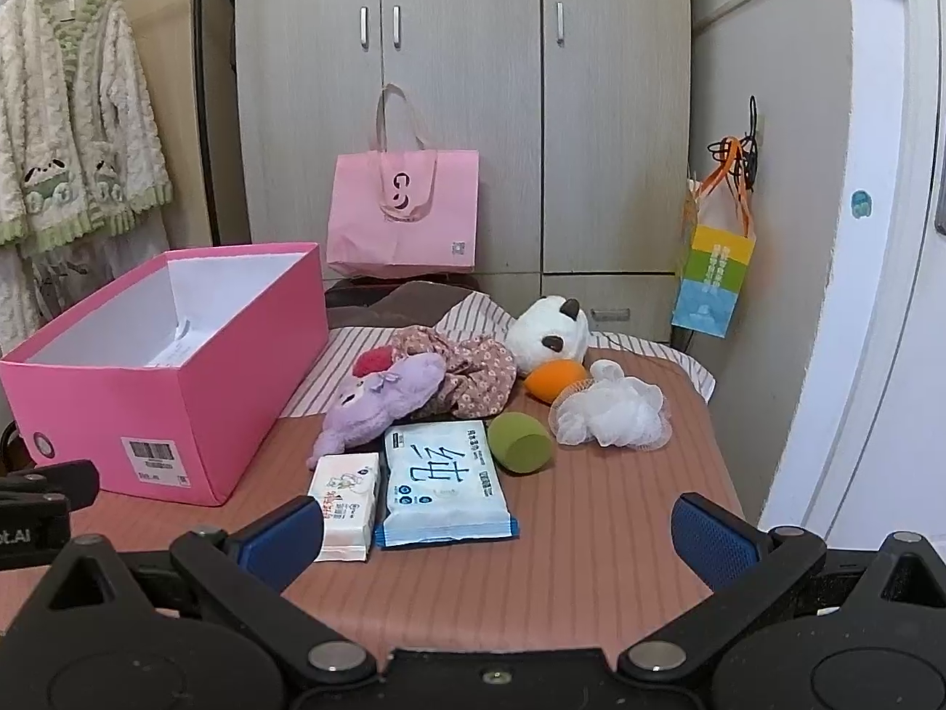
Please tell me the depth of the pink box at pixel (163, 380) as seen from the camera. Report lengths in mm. 285 mm
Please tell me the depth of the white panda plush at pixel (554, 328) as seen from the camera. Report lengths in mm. 472 mm
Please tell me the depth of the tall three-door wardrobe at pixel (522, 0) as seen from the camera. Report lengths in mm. 972 mm
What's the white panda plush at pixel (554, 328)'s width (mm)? 76 mm
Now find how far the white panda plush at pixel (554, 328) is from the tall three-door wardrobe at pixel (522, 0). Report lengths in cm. 92.8 cm
